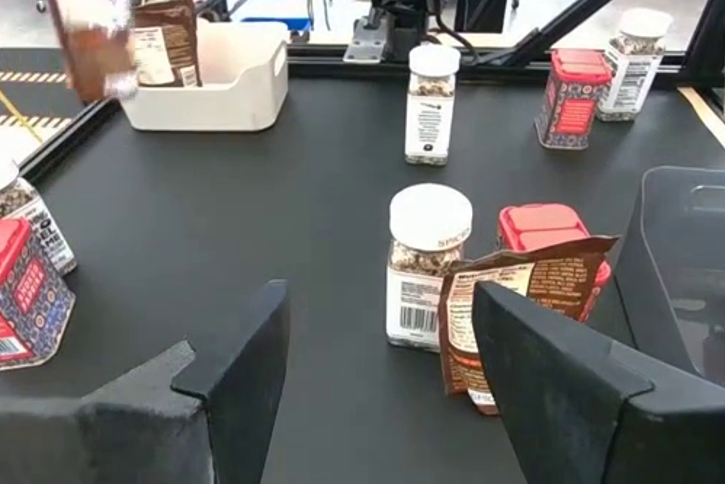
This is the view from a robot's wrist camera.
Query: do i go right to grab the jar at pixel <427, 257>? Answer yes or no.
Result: yes
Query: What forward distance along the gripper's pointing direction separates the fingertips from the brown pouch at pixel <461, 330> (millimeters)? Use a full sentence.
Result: Depth-wise, along the approach, the brown pouch at pixel <461, 330> lies in front of the fingers by 123 millimeters.
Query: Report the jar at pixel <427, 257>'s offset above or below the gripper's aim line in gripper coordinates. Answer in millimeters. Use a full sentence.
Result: The gripper's vertical error to the jar at pixel <427, 257>, expressed in its own frame, is 48 millimeters down.
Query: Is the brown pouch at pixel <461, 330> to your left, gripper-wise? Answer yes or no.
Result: no
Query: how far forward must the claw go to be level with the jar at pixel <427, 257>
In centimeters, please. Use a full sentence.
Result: The fingertips would draw level with the jar at pixel <427, 257> after a forward move of 14.0 centimeters.
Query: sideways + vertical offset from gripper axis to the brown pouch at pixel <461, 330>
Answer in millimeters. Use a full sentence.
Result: The sideways and vertical offset from the gripper's axis to the brown pouch at pixel <461, 330> is 57 millimeters to the right and 83 millimeters down.
